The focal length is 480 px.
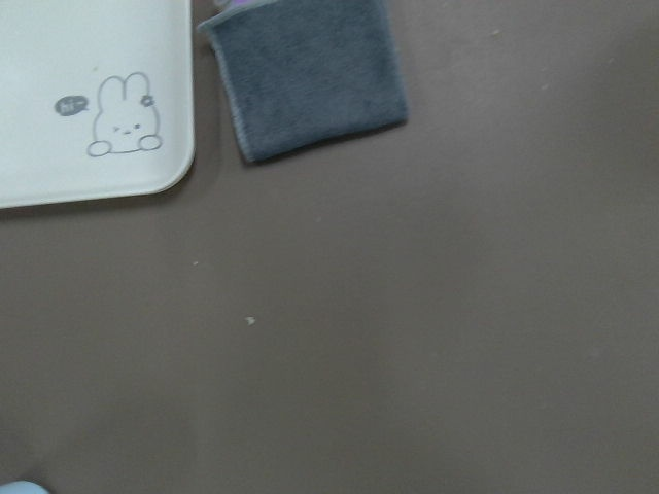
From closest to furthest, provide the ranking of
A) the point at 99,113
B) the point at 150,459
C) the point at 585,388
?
the point at 585,388 → the point at 150,459 → the point at 99,113

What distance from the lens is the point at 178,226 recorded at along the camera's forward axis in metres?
0.353

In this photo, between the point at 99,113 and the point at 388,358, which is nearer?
the point at 388,358

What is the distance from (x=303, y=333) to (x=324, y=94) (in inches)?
6.70

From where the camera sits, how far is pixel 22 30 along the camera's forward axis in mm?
386

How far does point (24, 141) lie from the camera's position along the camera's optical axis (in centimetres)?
37.5

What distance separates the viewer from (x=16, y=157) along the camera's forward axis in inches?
14.73

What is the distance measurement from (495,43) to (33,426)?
1.432ft

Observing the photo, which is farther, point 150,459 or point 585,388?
point 150,459

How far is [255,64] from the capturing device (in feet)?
1.141

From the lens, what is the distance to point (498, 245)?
0.322 meters

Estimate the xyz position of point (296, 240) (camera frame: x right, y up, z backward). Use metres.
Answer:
(-0.025, 0.004, -0.340)

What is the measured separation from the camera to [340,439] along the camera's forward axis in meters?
0.323

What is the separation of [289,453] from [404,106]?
25.2 cm

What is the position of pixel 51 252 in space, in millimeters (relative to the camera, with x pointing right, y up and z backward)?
(-213, -6, -364)

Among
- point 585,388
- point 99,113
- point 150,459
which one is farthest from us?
point 99,113

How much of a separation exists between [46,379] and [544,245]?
370mm

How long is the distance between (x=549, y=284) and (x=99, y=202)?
1.082ft

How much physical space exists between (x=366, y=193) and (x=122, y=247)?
0.186 metres

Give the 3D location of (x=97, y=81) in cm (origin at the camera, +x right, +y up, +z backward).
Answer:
(-18.2, 12.8, -37.1)

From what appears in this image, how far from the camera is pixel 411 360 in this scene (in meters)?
0.322

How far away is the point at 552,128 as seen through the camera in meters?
0.325

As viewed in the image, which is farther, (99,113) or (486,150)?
(99,113)
